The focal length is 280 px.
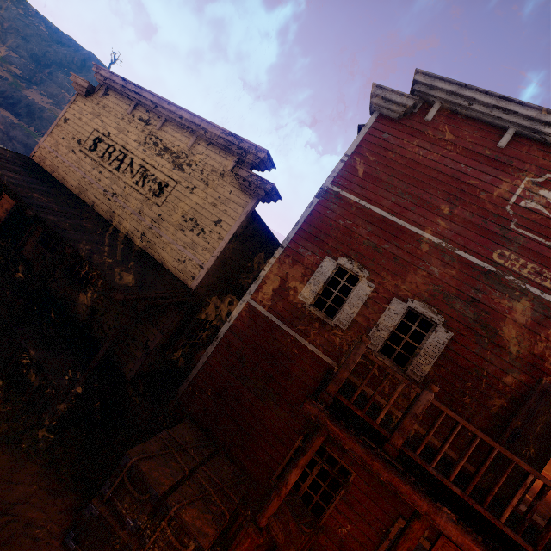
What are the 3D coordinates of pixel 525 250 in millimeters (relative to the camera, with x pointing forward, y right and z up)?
(6355, 5770, 566)

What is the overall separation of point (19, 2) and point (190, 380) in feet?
252

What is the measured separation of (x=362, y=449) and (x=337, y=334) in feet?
11.8

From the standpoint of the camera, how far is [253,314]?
25.3 ft

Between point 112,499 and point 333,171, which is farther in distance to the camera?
point 333,171

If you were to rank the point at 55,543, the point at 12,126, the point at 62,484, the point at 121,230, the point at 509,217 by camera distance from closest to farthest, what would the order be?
the point at 55,543
the point at 62,484
the point at 509,217
the point at 121,230
the point at 12,126

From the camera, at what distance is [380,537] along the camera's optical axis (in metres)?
5.95

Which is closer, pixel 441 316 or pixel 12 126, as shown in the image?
pixel 441 316

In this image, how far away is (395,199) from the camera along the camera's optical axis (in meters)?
7.37

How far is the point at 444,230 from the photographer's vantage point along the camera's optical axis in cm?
690

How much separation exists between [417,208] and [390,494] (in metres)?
6.75

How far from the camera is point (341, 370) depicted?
3.90 meters

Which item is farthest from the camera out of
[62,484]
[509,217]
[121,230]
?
[121,230]

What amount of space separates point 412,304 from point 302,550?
18.6ft

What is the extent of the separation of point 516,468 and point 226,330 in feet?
22.2

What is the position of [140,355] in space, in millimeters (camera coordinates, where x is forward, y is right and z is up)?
(8203, -4012, -2397)

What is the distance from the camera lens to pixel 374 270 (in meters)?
7.11

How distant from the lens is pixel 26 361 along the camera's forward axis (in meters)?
6.87

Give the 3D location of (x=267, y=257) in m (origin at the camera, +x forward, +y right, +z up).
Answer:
(11.36, -0.34, 0.73)

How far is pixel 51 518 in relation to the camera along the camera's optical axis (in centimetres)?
501

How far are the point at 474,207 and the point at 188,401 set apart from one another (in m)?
9.06

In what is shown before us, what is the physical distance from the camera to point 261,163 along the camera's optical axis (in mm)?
8469

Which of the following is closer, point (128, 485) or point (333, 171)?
point (128, 485)
